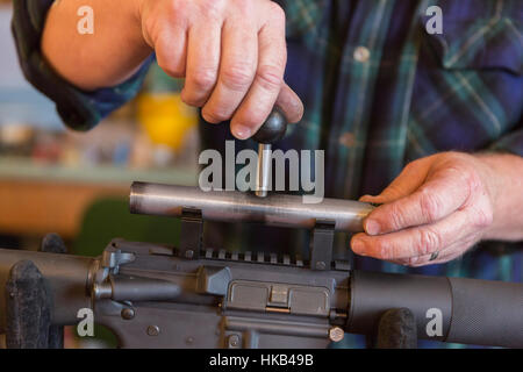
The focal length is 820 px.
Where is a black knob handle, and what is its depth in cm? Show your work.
Pixel: (272, 128)
Edge pixels: (260, 142), (283, 113)
Size in pixels = √((283 − 260)² + (142 − 113)²) = 37 px
Actual size ≈ 2.7 cm
Depth = focal length × actual size ÷ size in pixels = 820 × 2.7 ÷ 37 = 59.8 cm
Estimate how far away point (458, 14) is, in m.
0.827
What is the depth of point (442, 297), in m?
0.634
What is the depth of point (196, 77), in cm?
59.3
